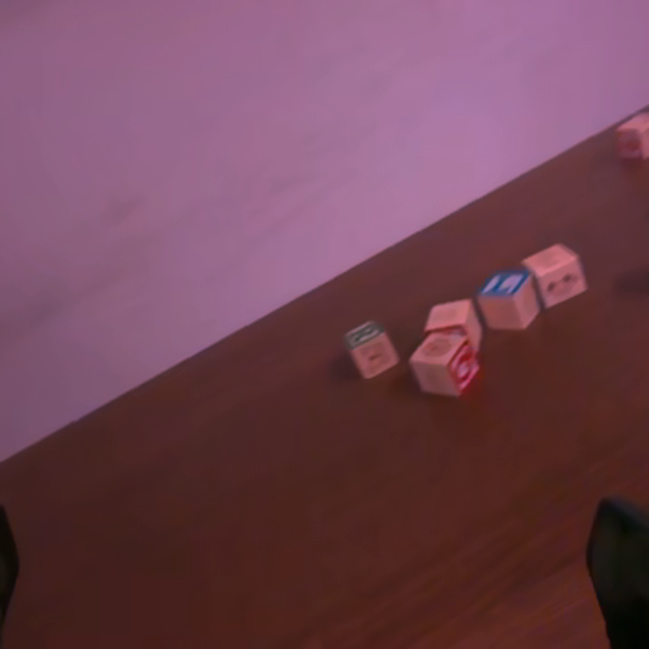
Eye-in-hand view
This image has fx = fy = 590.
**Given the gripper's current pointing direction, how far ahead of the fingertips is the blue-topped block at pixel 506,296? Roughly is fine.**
Still 306 mm.

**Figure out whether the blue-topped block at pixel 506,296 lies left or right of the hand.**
I'm going with right.

